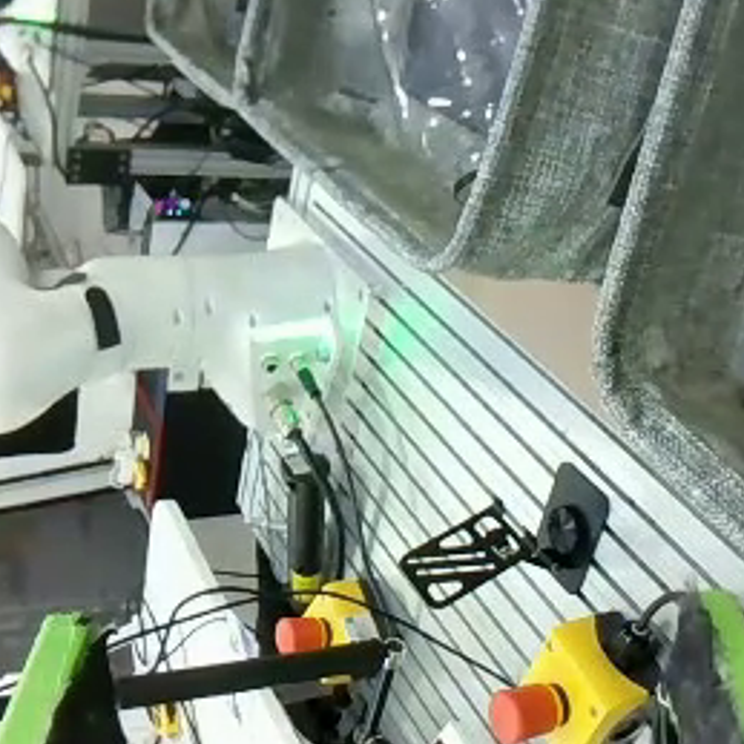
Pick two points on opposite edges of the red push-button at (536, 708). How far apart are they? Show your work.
Real size ≈ 4.8 cm
Edge pixels: (493, 723), (564, 700)
Apparent size = √((564 − 493)² + (723 − 700)²) = 75 px
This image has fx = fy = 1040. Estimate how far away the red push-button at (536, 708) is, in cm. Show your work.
Depth = focal length × real size / apparent size = 1040 × 4.8 / 75 = 66.6 cm
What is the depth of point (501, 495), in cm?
80.3
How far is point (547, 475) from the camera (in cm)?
75.4
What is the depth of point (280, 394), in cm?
102.0
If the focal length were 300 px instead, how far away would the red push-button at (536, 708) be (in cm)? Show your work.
Depth = focal length × real size / apparent size = 300 × 4.8 / 75 = 19.2 cm
